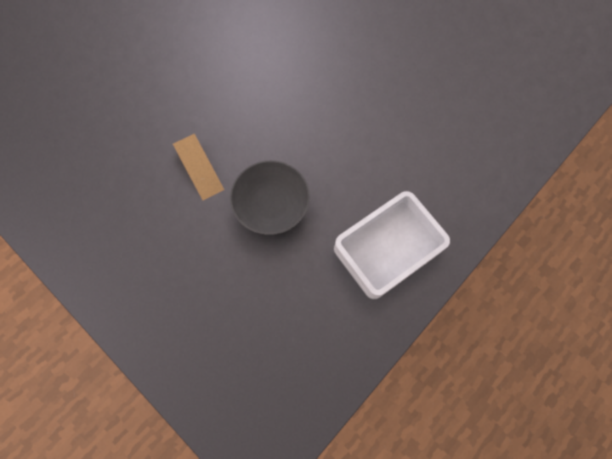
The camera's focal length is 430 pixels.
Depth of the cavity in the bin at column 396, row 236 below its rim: 3 cm
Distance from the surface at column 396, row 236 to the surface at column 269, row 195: 25 cm
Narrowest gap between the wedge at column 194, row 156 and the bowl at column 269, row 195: 4 cm
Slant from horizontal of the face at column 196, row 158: 13 degrees
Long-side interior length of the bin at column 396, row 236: 16 cm
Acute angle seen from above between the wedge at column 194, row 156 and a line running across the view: 61 degrees
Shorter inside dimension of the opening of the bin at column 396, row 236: 11 cm
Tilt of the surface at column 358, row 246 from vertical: 90 degrees
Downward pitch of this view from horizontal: 72 degrees
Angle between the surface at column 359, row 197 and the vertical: 90 degrees
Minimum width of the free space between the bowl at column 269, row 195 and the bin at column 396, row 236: 7 cm
